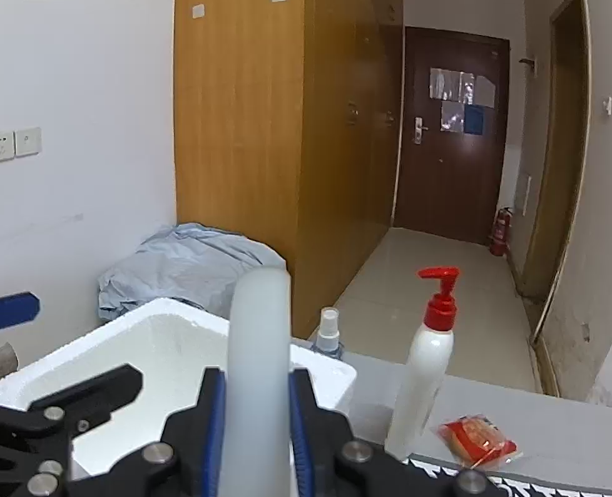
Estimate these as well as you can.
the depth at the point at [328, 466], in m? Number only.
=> 0.074
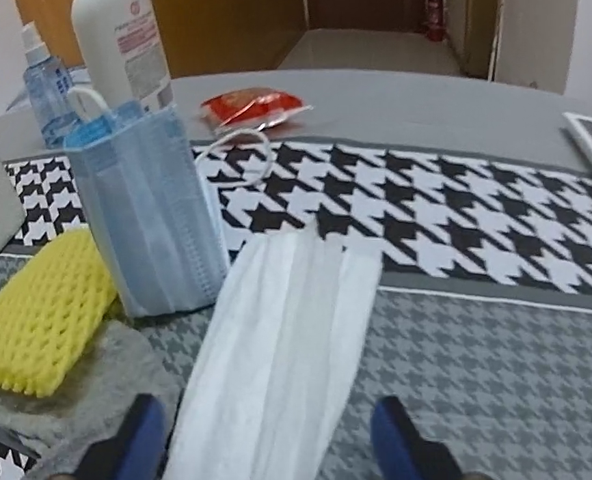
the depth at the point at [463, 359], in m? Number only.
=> 0.156
